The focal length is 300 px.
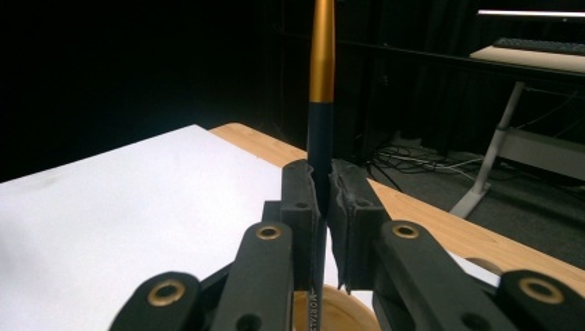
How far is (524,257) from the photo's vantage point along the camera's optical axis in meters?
0.350

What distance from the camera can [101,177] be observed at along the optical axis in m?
0.448

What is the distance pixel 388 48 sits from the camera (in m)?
1.041

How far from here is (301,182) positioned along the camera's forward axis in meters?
0.089

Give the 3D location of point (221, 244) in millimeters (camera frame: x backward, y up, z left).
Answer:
(-336, -89, 79)

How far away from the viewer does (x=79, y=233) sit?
0.344m

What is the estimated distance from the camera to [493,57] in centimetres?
95.7

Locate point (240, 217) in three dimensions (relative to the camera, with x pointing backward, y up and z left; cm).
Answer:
(-37.8, -6.5, 6.4)

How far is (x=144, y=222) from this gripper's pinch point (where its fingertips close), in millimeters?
319

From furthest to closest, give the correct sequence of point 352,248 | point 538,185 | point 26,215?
point 538,185, point 26,215, point 352,248

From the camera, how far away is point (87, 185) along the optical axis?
0.428 meters

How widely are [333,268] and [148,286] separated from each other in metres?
0.279

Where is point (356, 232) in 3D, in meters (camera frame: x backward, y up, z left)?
(-0.075, -0.017, -0.016)

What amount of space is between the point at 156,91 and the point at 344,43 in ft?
2.309

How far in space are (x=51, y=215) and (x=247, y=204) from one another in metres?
0.241

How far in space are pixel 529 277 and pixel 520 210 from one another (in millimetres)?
1780

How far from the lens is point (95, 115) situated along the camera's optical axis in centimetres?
79.7

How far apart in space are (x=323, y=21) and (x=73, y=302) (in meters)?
0.319

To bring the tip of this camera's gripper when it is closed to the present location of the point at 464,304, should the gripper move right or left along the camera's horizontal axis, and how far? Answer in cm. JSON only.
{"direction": "right", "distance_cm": 1.9}

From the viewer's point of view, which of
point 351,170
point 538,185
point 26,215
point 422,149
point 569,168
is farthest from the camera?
point 422,149

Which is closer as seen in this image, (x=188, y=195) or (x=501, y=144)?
(x=188, y=195)

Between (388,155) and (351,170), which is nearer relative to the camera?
(351,170)

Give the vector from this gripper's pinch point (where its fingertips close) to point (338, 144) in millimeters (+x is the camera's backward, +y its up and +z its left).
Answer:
(-1540, 123, -248)

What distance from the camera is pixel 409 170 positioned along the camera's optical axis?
5.889ft

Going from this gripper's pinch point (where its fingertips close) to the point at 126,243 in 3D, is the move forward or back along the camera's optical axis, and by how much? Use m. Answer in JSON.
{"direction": "forward", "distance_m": 0.221}

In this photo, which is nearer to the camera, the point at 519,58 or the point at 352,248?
the point at 352,248

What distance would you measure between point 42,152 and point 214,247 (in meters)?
0.669
